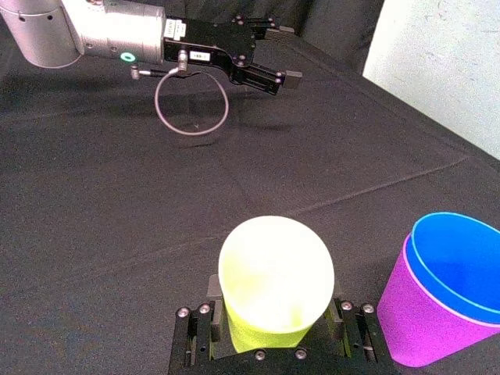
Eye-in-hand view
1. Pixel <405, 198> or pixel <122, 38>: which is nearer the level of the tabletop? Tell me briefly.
Pixel <405, 198> is lower.
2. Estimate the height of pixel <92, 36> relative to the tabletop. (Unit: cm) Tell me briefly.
It's 11.3 cm up.
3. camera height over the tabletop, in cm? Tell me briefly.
The camera is at 21.4 cm.
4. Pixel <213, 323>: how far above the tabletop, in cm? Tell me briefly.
Its height is 7.8 cm.
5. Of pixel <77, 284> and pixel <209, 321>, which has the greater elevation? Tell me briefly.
Pixel <209, 321> is higher.
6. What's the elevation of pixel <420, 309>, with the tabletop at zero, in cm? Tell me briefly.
Its height is 6.8 cm.
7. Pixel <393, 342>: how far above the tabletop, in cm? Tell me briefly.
Its height is 2.1 cm.
